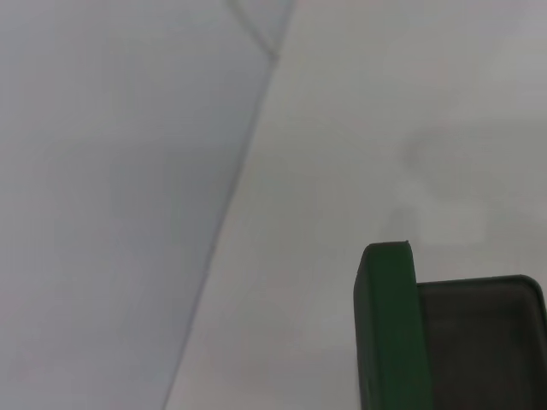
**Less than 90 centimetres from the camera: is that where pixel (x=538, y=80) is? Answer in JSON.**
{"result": true}

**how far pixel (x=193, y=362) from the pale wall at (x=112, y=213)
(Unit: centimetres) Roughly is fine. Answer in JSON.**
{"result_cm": 15}

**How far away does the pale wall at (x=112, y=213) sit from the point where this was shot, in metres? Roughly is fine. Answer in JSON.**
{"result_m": 0.37}

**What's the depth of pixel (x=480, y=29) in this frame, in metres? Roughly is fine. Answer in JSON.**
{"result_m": 0.41}

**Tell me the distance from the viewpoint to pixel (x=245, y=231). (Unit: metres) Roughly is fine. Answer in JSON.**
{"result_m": 0.45}

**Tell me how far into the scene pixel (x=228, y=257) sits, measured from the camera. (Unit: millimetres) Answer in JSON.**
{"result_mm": 450}

